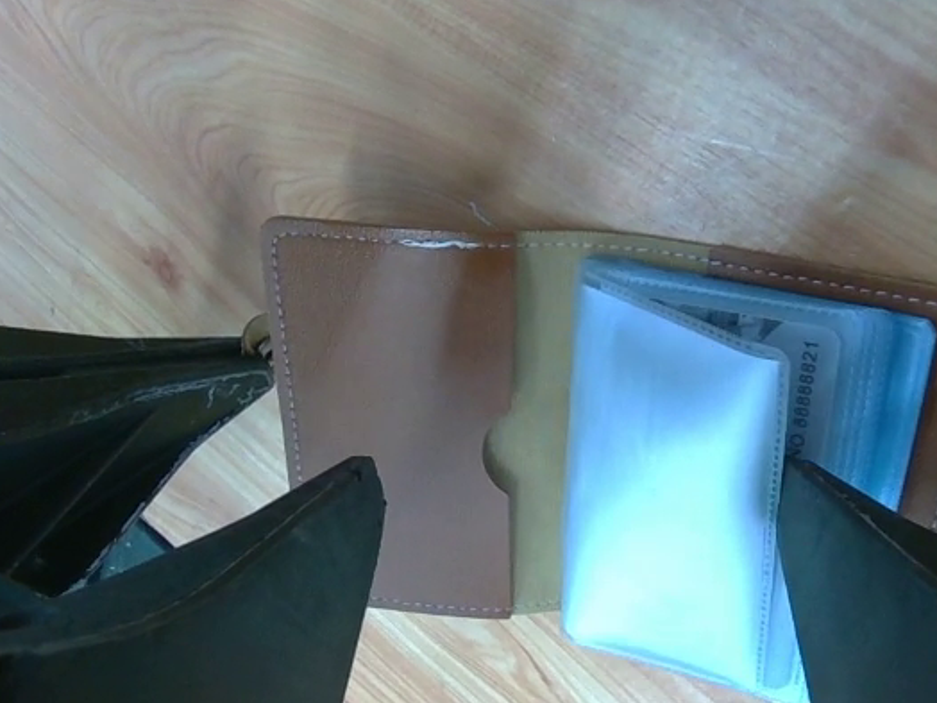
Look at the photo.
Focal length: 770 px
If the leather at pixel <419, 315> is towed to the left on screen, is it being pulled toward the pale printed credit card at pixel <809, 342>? no
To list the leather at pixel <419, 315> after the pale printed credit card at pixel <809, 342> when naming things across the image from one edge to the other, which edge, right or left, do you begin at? right
